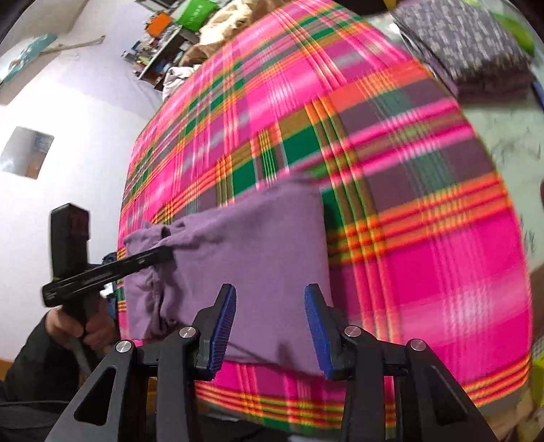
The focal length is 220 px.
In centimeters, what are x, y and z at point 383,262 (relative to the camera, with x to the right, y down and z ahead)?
(7.1, 2.6, 12.7)

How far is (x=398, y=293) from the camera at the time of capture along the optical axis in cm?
11.7

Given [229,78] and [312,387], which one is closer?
[312,387]

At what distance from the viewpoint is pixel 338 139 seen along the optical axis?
16.2cm

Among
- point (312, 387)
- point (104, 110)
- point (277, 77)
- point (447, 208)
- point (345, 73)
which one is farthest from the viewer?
point (104, 110)

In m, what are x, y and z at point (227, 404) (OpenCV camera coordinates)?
(-0.048, 0.197, 0.175)

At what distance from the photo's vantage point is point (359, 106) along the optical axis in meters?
0.155

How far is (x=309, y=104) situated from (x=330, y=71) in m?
0.048

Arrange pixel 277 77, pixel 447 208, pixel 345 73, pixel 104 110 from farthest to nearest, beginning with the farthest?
pixel 104 110, pixel 277 77, pixel 345 73, pixel 447 208

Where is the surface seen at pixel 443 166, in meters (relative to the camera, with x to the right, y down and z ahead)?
(0.114, -0.038, 0.111)

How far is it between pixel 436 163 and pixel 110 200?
1.586 meters

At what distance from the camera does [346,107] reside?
16.3 centimetres

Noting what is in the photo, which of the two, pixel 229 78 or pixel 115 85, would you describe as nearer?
pixel 229 78

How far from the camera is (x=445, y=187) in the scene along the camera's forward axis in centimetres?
10.9

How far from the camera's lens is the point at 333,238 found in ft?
0.495

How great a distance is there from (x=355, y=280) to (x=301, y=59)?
0.792 feet

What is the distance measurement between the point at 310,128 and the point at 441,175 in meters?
0.115

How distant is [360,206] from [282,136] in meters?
0.102

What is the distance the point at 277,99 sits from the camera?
214mm

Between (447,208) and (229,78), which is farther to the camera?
(229,78)

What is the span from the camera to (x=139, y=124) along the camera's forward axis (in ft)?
5.238

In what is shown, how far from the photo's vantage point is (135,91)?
1665 millimetres

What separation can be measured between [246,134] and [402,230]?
184mm
